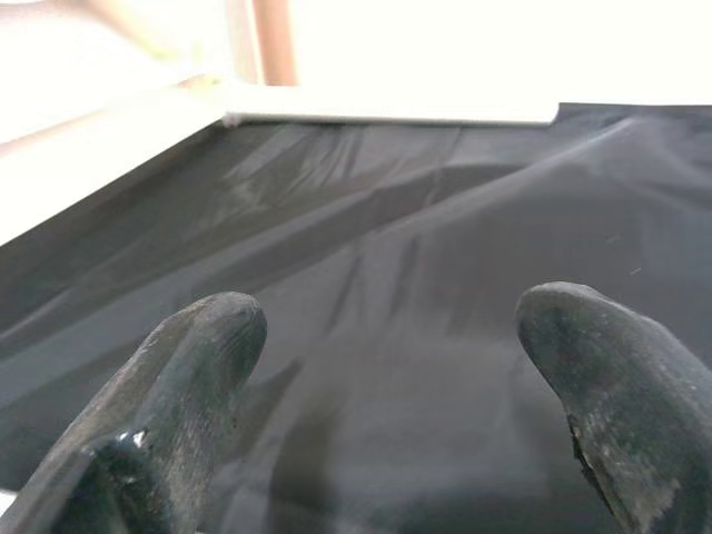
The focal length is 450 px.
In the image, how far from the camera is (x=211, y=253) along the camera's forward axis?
9.74 inches

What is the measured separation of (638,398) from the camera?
0.215 feet

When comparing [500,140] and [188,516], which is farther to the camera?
[500,140]

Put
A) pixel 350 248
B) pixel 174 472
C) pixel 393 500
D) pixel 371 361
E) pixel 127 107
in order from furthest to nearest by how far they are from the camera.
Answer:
pixel 127 107 → pixel 350 248 → pixel 371 361 → pixel 393 500 → pixel 174 472

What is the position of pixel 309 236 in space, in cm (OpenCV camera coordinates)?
(-2.6, -1.4, 25.8)

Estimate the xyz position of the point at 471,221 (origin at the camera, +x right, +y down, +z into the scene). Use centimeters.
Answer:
(6.7, -2.3, 26.1)

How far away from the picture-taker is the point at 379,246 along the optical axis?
0.797 feet

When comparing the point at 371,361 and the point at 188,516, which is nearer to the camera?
the point at 188,516

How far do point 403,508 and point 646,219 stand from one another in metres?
0.224

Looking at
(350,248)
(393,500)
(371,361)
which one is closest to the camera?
(393,500)

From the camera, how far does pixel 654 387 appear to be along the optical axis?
0.206 feet

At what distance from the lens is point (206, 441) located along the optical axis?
71mm

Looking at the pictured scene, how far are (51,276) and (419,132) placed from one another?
320 mm

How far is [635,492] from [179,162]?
1.338ft

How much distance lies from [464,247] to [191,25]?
0.340 metres

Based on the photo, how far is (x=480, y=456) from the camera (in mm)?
133

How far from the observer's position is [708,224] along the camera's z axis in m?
0.249

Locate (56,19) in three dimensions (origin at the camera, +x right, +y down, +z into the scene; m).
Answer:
(-0.185, -0.150, 0.279)

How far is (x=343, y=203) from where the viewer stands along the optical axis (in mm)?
298

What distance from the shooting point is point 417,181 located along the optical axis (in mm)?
324

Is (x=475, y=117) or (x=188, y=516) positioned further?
(x=475, y=117)

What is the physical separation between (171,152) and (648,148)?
415 millimetres

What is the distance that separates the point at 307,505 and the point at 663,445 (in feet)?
0.307
